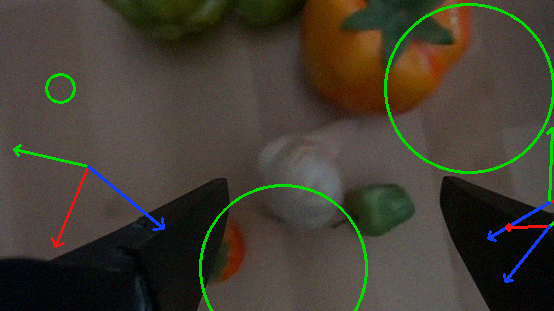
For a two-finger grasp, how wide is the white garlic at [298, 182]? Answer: 4.0 cm.
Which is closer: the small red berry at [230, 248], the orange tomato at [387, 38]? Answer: The orange tomato.
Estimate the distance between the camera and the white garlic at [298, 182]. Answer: 13.6 cm.
